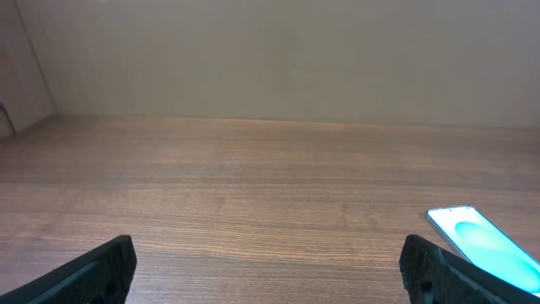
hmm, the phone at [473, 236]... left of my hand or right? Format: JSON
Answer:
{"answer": "right"}
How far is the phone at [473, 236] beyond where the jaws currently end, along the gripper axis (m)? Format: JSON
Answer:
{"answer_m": 0.174}
